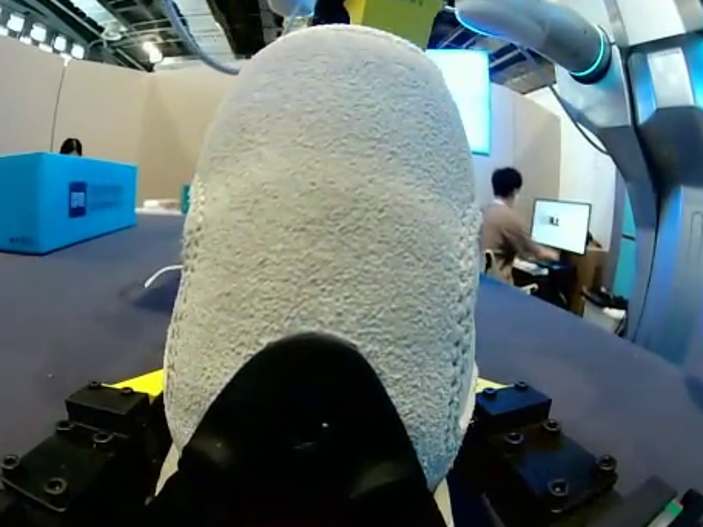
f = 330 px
From the lens, the white shoe located at <329, 224> is about 0.05 m away.
A straight line from the point at <113, 53> to the white shoe located at <329, 224> would be 6.37 m long.
From where the picture was taken, the point at <548, 116> is about 2.38 m away.
